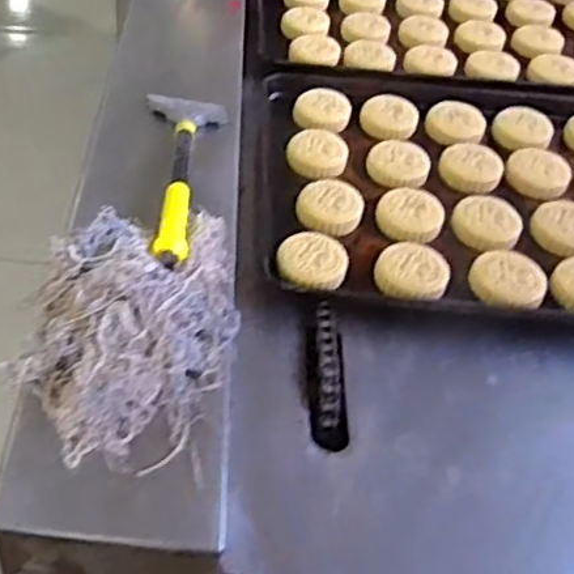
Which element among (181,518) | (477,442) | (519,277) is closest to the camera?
(181,518)

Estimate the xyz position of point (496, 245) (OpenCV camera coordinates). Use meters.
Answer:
(0.224, -0.049, 0.877)

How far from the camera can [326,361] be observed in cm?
75.8

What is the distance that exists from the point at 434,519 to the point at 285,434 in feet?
0.460

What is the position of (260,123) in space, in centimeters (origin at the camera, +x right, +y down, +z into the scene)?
(-3.5, -21.3, 98.3)

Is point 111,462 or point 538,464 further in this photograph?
point 538,464

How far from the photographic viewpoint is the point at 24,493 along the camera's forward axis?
584mm

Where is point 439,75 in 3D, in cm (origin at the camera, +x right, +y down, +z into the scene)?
(21.7, -30.7, 111.6)

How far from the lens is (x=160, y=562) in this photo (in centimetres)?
60.3

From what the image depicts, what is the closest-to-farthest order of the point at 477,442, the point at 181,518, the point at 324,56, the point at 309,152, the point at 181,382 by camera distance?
the point at 181,518 → the point at 181,382 → the point at 477,442 → the point at 309,152 → the point at 324,56

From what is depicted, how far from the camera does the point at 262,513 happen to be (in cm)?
66.4

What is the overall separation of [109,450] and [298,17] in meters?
0.775

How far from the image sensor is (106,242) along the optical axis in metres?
0.719

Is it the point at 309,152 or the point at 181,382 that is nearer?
the point at 181,382

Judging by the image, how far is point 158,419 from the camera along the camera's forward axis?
64.1 centimetres

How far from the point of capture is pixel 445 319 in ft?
2.626

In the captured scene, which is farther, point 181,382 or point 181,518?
point 181,382

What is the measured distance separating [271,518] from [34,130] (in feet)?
5.725

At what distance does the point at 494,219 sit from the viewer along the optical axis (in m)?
0.894

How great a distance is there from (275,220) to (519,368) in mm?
297

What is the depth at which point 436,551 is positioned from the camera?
26.81 inches

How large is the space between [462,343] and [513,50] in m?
0.573

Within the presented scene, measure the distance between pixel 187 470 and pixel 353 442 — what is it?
6.82 inches
